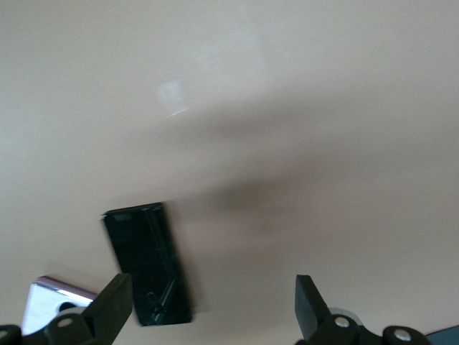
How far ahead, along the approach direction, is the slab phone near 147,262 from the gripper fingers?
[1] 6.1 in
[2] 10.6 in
1
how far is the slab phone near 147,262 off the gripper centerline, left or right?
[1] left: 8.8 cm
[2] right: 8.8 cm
1
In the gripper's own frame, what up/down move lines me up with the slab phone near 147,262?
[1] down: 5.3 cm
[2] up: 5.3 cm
1
